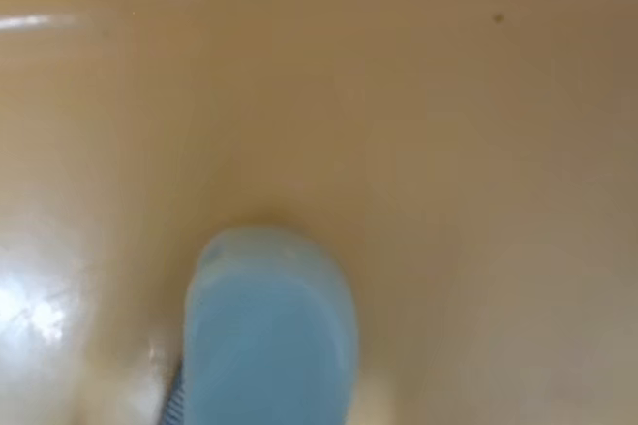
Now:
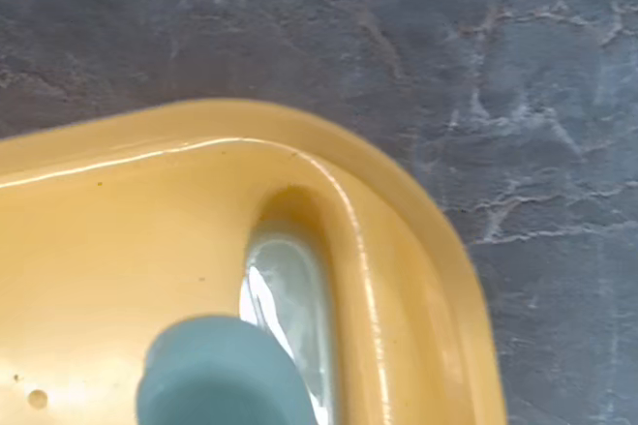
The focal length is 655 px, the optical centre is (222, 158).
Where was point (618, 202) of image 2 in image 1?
out of view
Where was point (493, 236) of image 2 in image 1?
out of view
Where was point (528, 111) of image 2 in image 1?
out of view
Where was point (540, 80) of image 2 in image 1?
out of view
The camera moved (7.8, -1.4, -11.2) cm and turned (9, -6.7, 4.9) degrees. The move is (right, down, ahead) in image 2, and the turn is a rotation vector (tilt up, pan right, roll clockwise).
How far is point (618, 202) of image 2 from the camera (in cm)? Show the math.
Same point in image 1: out of view, so can't triangulate
Depth ≈ 17.8 cm
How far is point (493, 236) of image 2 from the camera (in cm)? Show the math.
Same point in image 1: out of view, so can't triangulate
Depth ≈ 18.3 cm
